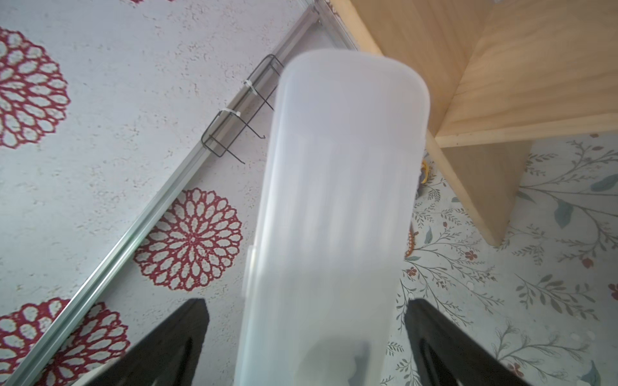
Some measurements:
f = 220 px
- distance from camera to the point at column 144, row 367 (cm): 6.3
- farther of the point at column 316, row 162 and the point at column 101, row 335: point at column 101, row 335
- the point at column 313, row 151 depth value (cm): 9.5
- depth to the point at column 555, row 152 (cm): 31.7
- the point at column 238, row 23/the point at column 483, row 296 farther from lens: point at column 238, row 23
